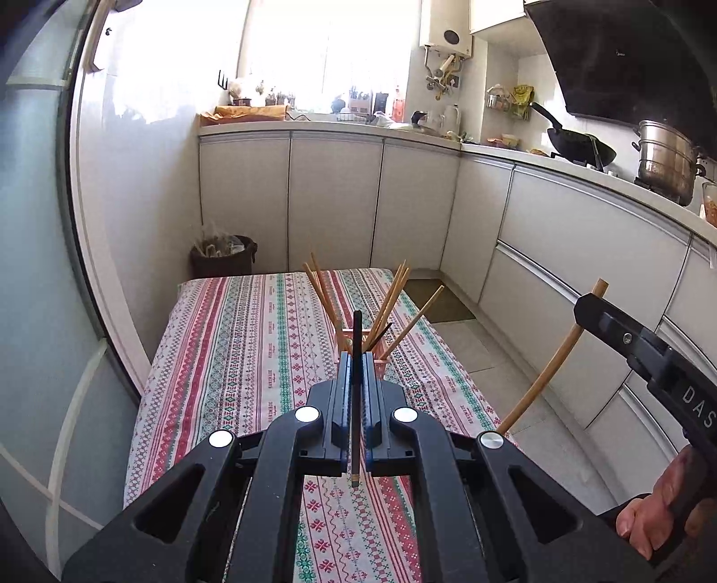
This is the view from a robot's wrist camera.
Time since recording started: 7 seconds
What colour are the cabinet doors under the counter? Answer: The cabinet doors are off-white.
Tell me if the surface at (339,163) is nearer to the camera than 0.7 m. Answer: no
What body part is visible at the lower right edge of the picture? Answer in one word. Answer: Hand
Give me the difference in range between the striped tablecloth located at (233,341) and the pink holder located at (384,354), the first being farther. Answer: 0.133 m
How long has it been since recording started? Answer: 7 seconds
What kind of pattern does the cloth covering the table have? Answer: Patterned stripes with small motifs
